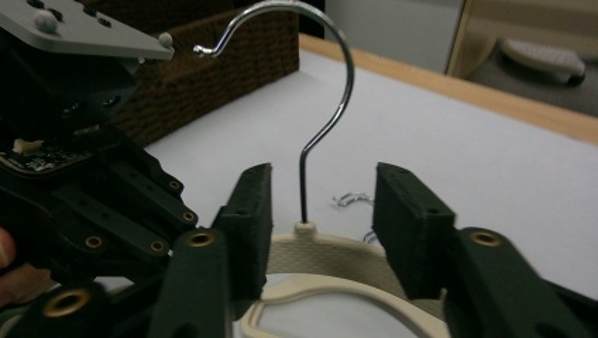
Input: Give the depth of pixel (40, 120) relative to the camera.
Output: approx. 12.3 centimetres
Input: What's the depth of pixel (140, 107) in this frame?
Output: approx. 35.9 centimetres
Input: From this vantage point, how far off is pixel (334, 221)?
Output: approx. 28.7 centimetres
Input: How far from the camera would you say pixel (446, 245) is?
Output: approx. 7.4 centimetres
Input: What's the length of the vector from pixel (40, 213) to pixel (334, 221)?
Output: approx. 21.9 centimetres
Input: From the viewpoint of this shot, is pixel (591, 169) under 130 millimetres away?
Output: no
